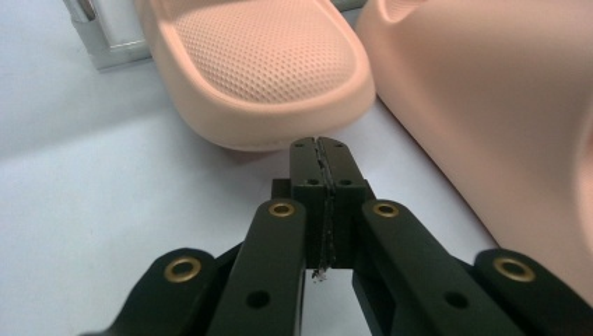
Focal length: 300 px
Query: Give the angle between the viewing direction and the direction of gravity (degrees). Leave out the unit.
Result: 32
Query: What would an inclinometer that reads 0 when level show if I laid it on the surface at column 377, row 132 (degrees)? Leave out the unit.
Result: 0
